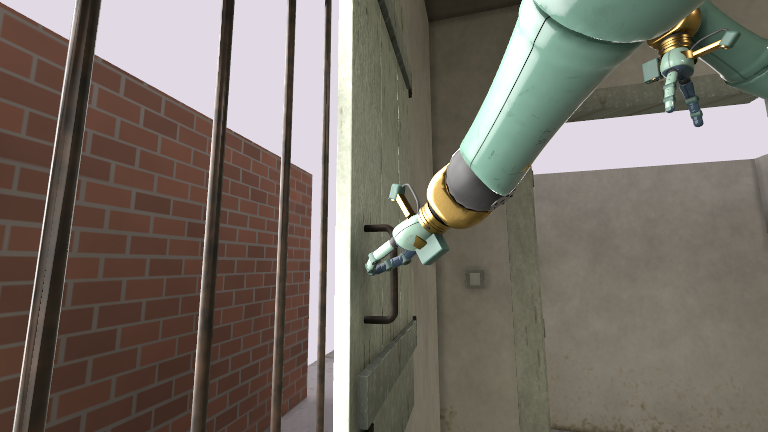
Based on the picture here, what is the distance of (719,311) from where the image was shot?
2.472 metres

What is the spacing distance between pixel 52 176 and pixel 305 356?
3.500 meters

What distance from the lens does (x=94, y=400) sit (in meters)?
1.490

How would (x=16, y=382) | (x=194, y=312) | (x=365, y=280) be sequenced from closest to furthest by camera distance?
(x=365, y=280)
(x=16, y=382)
(x=194, y=312)

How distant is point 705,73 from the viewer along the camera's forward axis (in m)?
1.407

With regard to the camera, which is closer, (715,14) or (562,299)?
(715,14)

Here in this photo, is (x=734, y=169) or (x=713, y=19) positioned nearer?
(x=713, y=19)

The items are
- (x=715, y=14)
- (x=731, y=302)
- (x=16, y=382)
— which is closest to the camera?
(x=715, y=14)

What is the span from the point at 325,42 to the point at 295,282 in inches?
113.98

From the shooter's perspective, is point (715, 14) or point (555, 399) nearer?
point (715, 14)

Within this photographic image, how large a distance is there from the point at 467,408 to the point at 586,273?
6.100 ft

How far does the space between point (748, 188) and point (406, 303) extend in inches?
129.87

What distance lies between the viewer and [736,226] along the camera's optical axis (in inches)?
99.10

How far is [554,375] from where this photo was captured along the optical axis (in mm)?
2693

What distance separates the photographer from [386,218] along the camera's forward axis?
581 millimetres

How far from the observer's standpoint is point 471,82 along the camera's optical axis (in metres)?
1.670

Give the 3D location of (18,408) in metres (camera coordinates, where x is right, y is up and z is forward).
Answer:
(-0.188, -0.099, 0.170)

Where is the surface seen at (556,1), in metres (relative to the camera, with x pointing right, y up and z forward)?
(0.078, 0.097, 0.150)

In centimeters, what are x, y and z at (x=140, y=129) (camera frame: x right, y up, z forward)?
(-129.4, 46.0, 175.6)

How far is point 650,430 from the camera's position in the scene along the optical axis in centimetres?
248.1

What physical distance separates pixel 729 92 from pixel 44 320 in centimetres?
208.9

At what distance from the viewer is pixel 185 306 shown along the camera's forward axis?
1.978 meters

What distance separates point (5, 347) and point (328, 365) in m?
3.547
